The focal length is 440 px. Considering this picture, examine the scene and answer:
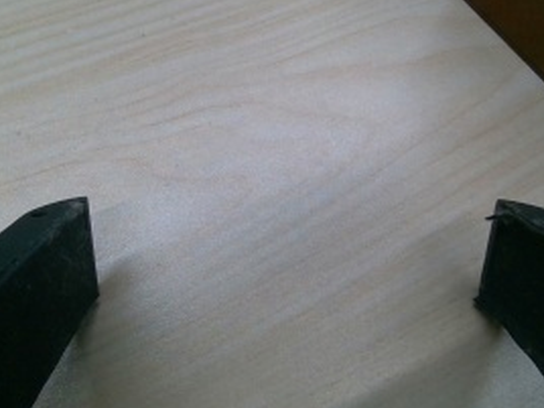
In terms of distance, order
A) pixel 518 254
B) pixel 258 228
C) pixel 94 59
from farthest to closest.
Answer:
pixel 94 59
pixel 258 228
pixel 518 254

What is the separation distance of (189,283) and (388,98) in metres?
0.074

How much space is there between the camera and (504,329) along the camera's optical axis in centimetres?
9.7

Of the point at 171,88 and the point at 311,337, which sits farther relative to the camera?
the point at 171,88

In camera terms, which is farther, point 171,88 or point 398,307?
point 171,88

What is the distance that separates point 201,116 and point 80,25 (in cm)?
5.4

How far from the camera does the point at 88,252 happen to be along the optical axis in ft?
0.279

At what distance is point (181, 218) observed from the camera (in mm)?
106

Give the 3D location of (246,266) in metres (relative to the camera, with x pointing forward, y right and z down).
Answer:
(0.101, -0.006, 0.014)

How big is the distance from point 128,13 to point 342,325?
4.48 inches

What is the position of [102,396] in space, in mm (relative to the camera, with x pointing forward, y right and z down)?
(87, -34, 39)

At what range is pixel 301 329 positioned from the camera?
0.311ft

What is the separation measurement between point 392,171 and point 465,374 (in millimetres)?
49

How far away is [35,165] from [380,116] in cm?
9.2

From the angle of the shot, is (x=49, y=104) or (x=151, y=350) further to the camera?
(x=49, y=104)

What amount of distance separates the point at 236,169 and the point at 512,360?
7.5 cm

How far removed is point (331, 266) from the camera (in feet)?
0.333

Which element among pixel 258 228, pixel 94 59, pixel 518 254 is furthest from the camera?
pixel 94 59

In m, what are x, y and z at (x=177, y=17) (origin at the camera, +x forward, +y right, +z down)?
(0.137, -0.030, -0.059)

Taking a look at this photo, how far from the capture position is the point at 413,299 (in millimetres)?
99

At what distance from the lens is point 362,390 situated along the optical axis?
9.0cm

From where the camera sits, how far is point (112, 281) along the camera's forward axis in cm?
9.8

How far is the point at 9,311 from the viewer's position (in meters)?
0.062
